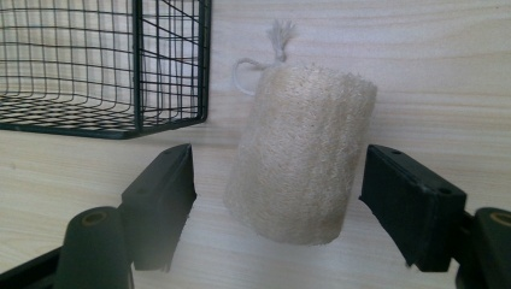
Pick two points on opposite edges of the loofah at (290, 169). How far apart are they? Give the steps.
Actual size ≈ 7.8 cm
Endpoints: (272, 240), (318, 66)
Size in the image = √((318 − 272)² + (240 − 66)²) = 180 px
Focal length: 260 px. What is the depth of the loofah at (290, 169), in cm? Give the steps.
Distance = focal length × actual size ÷ size in the image = 260 × 7.8 ÷ 180 = 11.3 cm
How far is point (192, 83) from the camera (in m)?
0.180
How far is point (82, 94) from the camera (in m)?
0.202
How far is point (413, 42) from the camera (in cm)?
14.8
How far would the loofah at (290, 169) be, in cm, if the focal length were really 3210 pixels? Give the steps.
Distance = focal length × actual size ÷ size in the image = 3210 × 7.8 ÷ 180 = 139.1 cm
